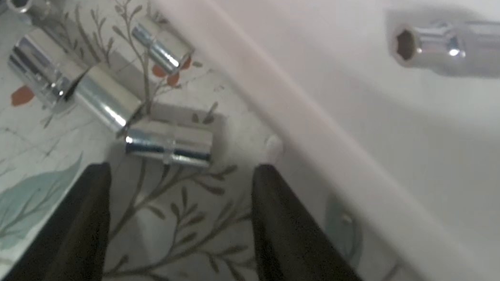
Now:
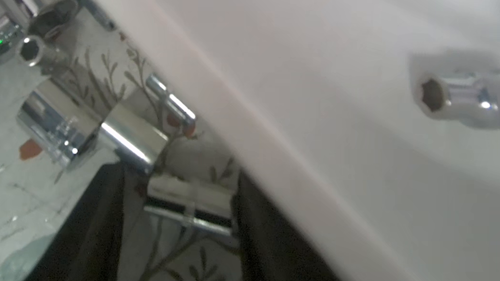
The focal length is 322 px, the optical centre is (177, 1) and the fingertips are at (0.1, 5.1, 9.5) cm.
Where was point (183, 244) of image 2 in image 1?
[165, 184]
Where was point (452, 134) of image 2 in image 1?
[423, 82]
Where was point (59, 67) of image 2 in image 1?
[50, 20]
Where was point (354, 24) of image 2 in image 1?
out of view
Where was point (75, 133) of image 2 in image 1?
[62, 77]
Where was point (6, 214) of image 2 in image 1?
out of view
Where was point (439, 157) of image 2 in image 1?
[412, 104]
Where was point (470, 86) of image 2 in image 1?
[442, 35]
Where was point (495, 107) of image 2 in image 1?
[463, 54]
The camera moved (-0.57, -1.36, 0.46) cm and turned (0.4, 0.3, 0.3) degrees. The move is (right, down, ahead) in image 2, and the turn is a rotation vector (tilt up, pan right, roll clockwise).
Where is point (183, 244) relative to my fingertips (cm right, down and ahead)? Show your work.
Match in image 1: (165, 184)
Lens distortion: small
Without the rotation = (165, 184) rotated by (-0.4, -0.3, -0.3) degrees = (164, 187)
Shift in y = 187 - 244 = -57 px
Pixels from centre = 187 - 1 = 186 px
Depth = (focal length · move down - pixels from centre · move ahead) / shift = (322 · (-1.36) - 186 · 0.46) / (-57) = (-437.92 - 85.56) / (-57) = -523.48 / (-57) = 9.2 cm
Right of the camera ≈ 0.2 cm
Down from the camera ≈ 6.5 cm
From the fingertips = (right, down, depth) - fingertips = (0.2, 6.5, 9.2) - (0.1, 5.1, 9.5) = (0.1, 1.4, -0.3) cm
Would the fingertips close on that exact spot? maybe
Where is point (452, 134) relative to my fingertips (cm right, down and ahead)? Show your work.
Match in image 1: (423, 82)
Lens distortion: small
Without the rotation = (423, 82) rotated by (-0.4, -0.3, -0.3) degrees = (421, 83)
Shift in y = 83 - 134 = -51 px
Pixels from centre = 83 - 1 = 82 px
Depth = (focal length · move down - pixels from centre · move ahead) / shift = (322 · (-1.36) - 82 · 0.46) / (-51) = (-437.92 - 37.72) / (-51) = -475.64 / (-51) = 9.3 cm
Right of the camera ≈ 8.0 cm
Down from the camera ≈ 3.6 cm
From the fingertips = (right, down, depth) - fingertips = (8.0, 3.6, 9.3) - (0.1, 5.1, 9.5) = (7.9, -1.5, -0.2) cm
Would the fingertips close on that exact spot? no
